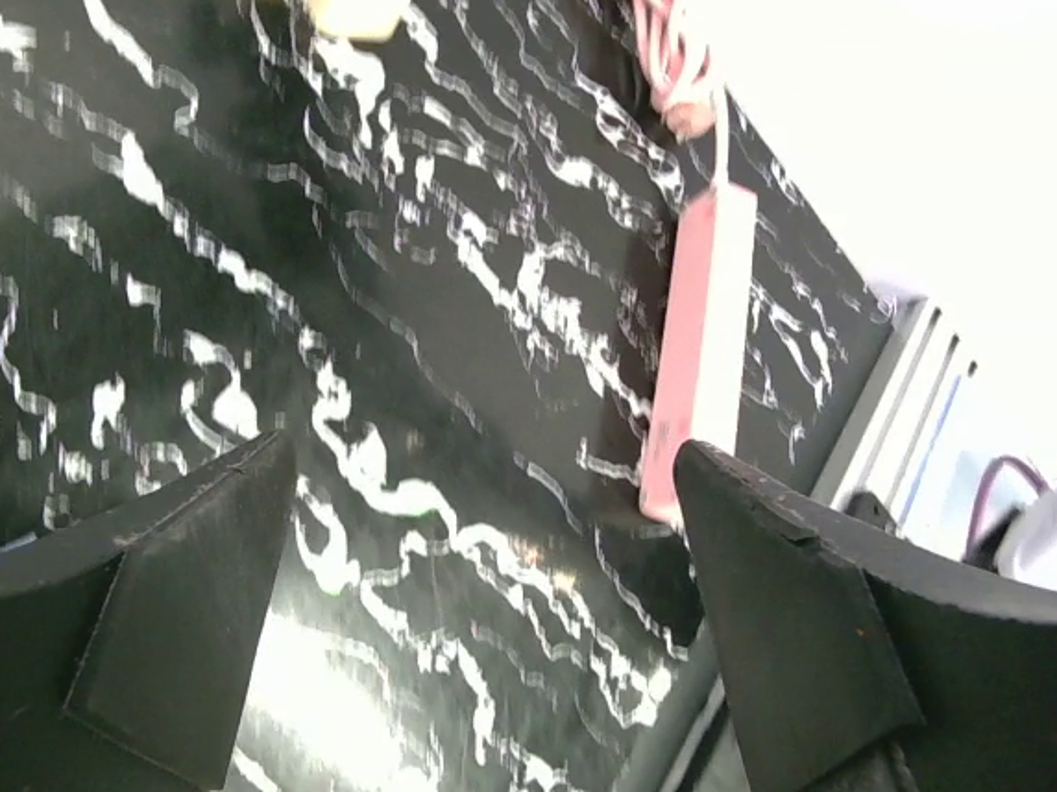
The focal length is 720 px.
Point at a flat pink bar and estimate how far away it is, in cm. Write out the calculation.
Position in the image: (703, 346)
Edge pixels: (662, 349), (741, 360)
Apparent span = √((741 - 662)² + (360 - 349)²) = 80 px
True span ≈ 4.5 cm
Distance = focal length · true span / apparent span = 720 · 4.5 / 80 = 40.5 cm
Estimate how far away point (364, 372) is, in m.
0.334
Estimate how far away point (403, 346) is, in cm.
34.8
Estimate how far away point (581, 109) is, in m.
0.448
